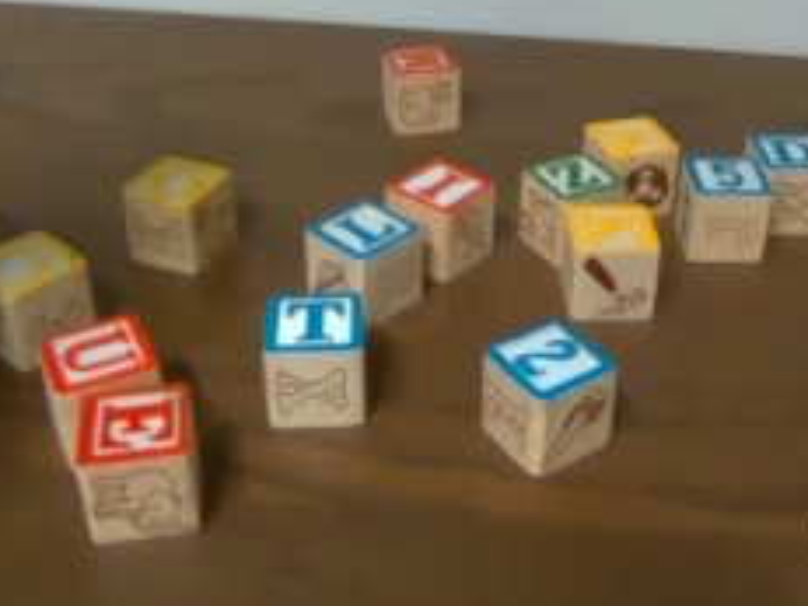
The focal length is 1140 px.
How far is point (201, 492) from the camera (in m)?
0.331
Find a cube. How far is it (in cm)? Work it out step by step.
Location: (316, 324)
Edges: (314, 295), (314, 425)
Apparent size = 425 − 295 = 130 px
Actual size ≈ 4.0 cm
Distance = focal length × actual size / apparent size = 1140 × 4.0 / 130 = 35.1 cm
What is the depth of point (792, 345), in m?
0.396
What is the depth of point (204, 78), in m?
0.564
